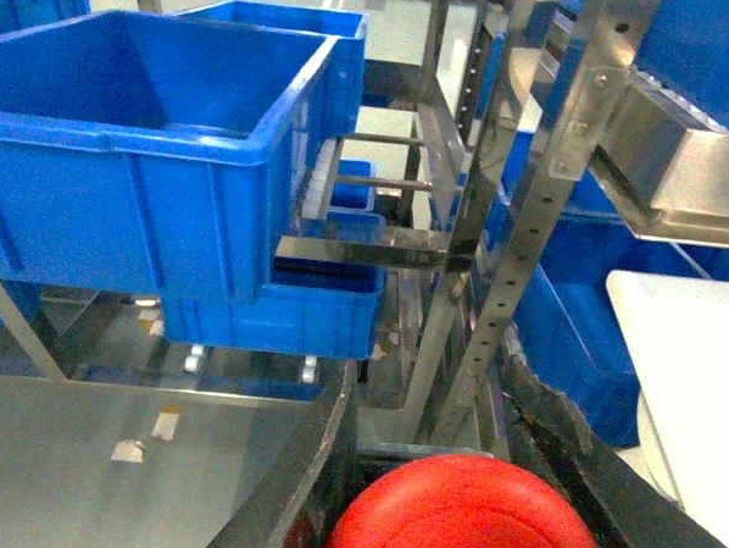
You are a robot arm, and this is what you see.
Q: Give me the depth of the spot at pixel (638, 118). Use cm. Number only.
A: 45
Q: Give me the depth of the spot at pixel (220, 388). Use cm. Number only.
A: 93
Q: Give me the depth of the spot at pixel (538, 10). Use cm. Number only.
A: 42
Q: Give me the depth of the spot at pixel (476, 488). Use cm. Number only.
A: 7
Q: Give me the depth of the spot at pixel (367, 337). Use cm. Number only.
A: 96
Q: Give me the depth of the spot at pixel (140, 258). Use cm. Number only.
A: 45
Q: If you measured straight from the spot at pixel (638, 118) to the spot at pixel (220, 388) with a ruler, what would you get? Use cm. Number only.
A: 80
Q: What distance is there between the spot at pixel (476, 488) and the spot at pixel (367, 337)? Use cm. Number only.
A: 90
